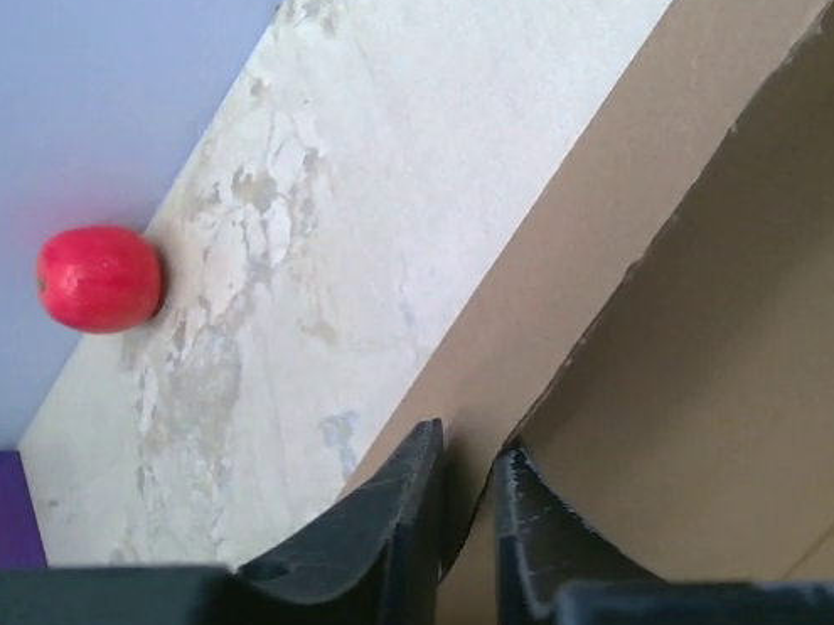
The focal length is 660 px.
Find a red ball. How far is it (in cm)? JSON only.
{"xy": [100, 273], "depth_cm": 43.6}
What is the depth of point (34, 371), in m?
0.539
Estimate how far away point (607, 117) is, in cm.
13.9
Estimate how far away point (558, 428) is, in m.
0.189
